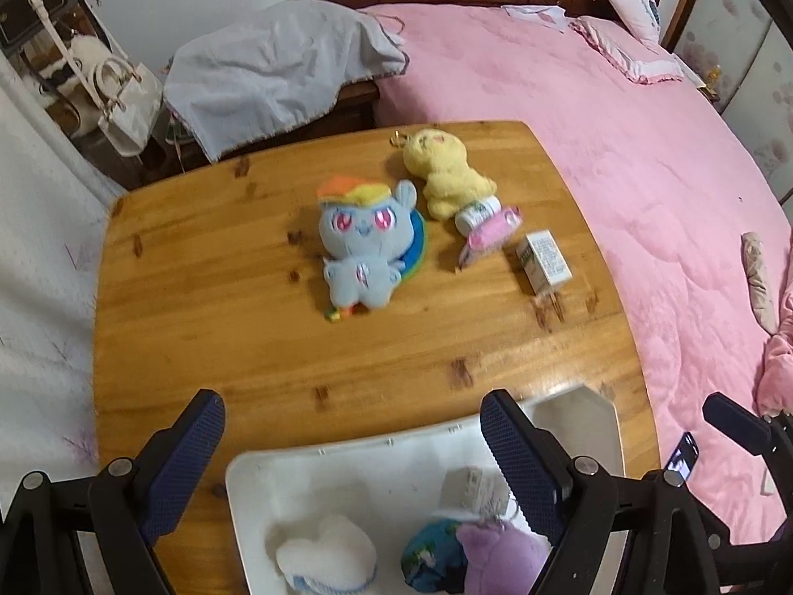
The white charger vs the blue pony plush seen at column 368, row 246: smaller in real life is the white charger.
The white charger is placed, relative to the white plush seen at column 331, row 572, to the right in this shot.
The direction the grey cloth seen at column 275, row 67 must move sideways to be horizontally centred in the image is right.
